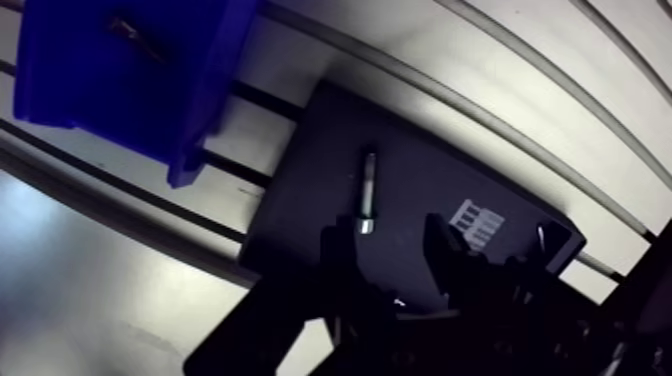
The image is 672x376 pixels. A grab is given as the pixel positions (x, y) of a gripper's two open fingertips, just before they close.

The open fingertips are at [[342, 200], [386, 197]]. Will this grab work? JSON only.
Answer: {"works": true}

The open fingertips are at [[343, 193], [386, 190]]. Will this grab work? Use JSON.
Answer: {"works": true}

